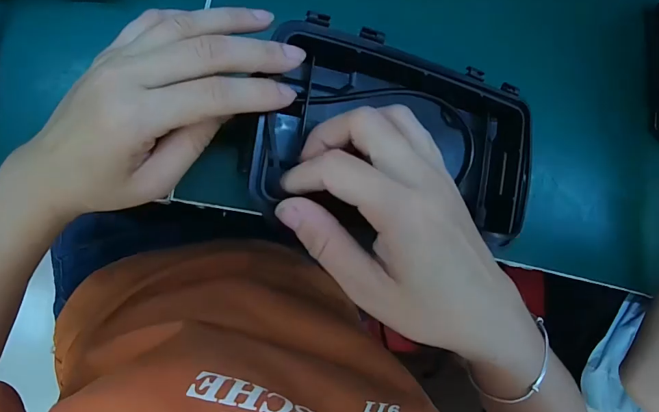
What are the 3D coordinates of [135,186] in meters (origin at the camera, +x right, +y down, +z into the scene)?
(-0.091, -0.011, 0.184)

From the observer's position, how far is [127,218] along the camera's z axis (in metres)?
0.38

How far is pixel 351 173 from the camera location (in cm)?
18.5

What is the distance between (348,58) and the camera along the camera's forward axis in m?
0.25

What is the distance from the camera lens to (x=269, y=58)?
18.5 cm

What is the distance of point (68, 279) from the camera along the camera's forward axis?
37.5cm

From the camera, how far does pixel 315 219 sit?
0.632 ft

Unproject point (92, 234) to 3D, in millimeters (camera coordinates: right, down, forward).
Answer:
(-238, 25, 376)

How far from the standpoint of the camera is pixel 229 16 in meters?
0.19

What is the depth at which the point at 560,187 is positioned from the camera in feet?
1.13

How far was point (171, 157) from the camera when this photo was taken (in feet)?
0.62
